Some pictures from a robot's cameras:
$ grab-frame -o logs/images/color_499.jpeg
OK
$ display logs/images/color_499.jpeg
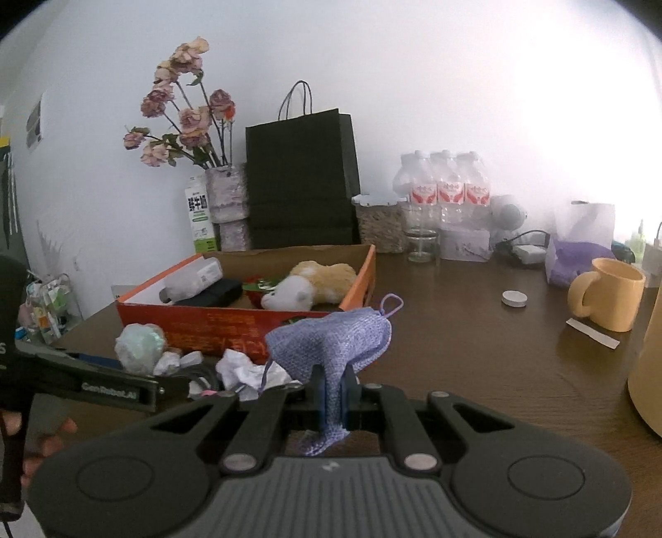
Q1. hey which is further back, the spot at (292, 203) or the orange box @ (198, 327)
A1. the spot at (292, 203)

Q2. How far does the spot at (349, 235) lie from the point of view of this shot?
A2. 66.8 cm

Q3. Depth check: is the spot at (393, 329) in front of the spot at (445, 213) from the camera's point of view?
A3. yes

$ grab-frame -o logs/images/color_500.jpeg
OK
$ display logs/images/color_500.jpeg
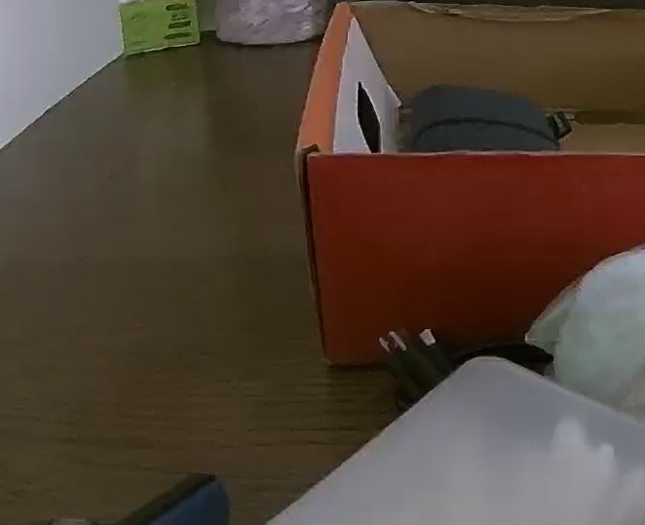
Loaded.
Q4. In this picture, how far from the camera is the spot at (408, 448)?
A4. 13.9 cm

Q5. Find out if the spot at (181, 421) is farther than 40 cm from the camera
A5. no

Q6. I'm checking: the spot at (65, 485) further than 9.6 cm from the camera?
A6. yes

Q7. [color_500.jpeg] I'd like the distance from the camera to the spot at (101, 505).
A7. 19.4 cm

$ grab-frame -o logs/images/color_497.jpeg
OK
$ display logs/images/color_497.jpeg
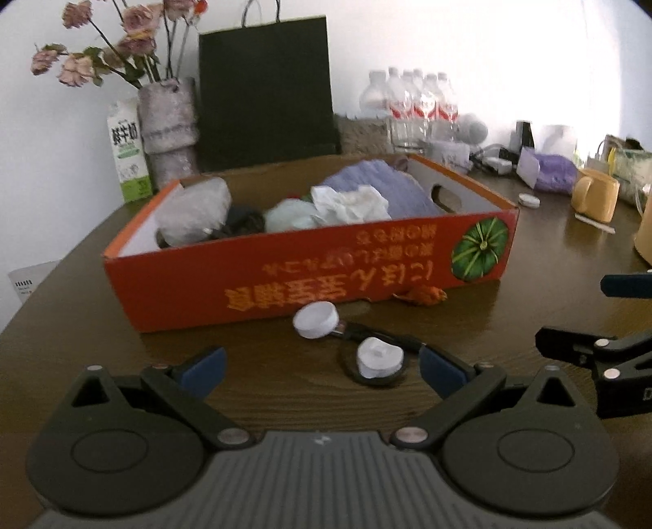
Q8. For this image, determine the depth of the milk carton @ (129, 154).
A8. 52.7 cm

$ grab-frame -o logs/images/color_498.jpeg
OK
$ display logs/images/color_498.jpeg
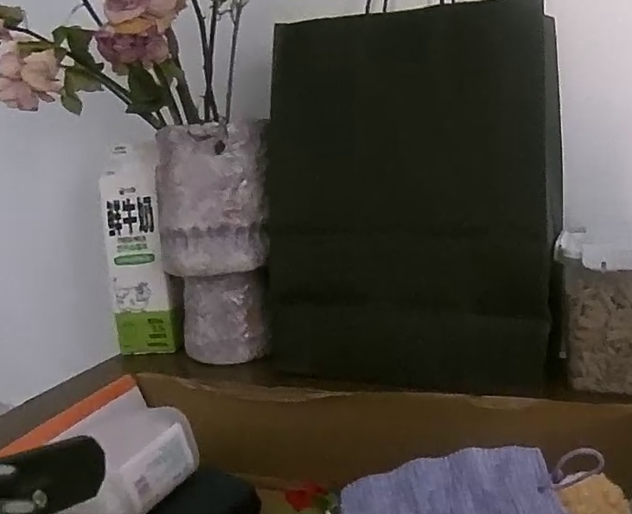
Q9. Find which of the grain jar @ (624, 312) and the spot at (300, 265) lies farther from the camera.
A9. the spot at (300, 265)

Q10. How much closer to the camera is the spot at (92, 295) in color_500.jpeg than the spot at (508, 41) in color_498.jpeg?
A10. 18.2 cm

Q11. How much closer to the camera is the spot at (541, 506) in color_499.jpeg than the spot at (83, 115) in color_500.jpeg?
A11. 46.0 cm

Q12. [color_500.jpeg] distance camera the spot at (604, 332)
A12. 15.2 cm

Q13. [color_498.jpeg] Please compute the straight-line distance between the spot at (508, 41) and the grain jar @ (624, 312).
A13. 23.7 cm

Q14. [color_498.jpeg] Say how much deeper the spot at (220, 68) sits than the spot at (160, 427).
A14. 31.2 cm

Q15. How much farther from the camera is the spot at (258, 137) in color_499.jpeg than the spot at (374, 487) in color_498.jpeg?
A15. 39.0 cm

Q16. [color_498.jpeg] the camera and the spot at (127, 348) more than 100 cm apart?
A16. no

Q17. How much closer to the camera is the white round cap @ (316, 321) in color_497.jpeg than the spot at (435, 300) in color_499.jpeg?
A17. 23.6 cm

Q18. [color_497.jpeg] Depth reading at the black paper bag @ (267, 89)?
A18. 49.3 cm

